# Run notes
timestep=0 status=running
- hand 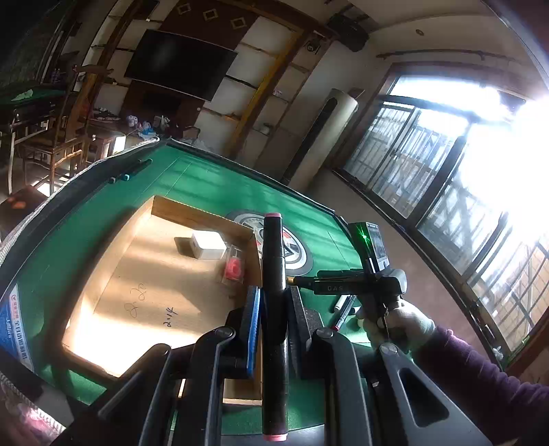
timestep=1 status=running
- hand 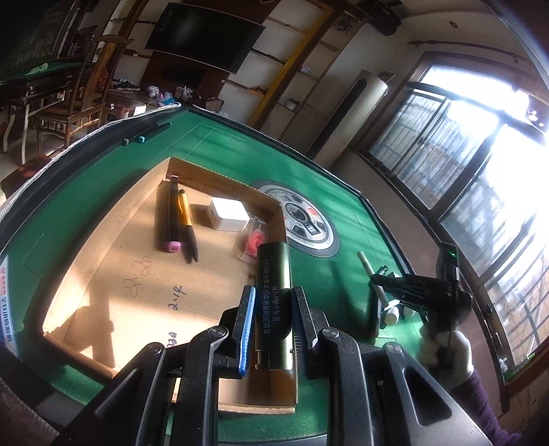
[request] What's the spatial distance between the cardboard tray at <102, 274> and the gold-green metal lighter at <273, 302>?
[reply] 168 mm
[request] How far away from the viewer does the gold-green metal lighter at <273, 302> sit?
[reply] 117 mm
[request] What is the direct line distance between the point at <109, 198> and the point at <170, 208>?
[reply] 93 mm
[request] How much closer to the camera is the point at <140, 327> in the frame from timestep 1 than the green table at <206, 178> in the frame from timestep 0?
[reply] 455 mm
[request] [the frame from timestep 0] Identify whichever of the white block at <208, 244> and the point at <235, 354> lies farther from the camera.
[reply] the white block at <208, 244>
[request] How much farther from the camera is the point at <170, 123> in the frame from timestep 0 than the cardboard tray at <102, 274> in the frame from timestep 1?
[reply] 1912 mm
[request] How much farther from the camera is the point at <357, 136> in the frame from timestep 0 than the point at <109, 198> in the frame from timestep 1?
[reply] 1916 mm
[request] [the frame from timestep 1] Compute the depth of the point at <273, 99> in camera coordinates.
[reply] 2035 mm
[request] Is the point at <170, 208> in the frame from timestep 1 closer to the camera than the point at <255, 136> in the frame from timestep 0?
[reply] yes
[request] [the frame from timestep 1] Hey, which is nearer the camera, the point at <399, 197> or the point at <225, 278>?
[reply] the point at <225, 278>
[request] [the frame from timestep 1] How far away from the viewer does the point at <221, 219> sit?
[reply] 273 mm
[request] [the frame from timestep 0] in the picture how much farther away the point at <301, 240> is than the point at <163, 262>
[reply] 310 mm
